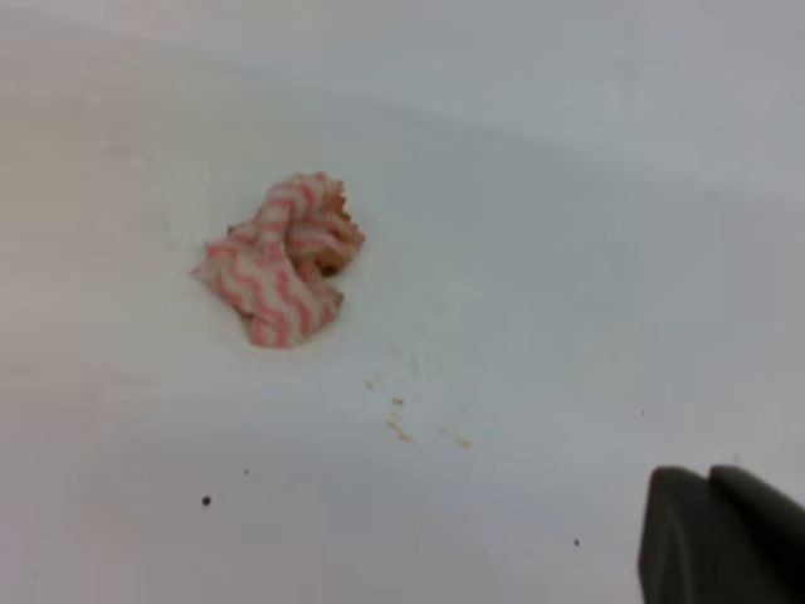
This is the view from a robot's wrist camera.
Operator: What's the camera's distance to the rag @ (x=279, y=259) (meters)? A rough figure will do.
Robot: That's 0.38 meters.
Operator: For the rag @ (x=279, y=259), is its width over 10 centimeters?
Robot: no
